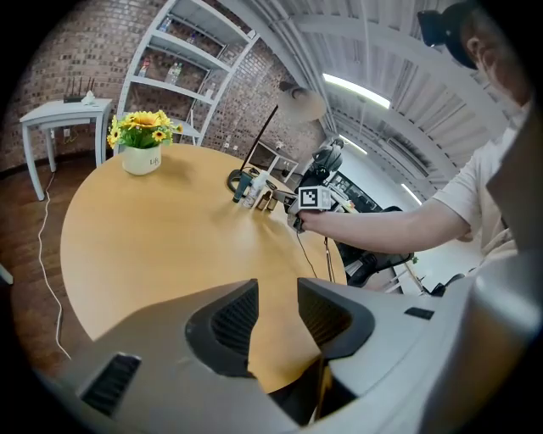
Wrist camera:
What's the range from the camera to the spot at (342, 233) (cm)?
33.0 cm
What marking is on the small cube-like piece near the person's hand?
It has a black and white square pattern, like a printed visual tag.
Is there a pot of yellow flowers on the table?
Yes, there is.
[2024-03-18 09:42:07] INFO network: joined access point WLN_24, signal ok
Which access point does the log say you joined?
The log says I joined access point WLN_24.
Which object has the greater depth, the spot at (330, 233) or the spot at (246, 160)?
the spot at (246, 160)
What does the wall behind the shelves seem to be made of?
Brick.
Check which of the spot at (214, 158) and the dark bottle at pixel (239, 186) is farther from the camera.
the spot at (214, 158)
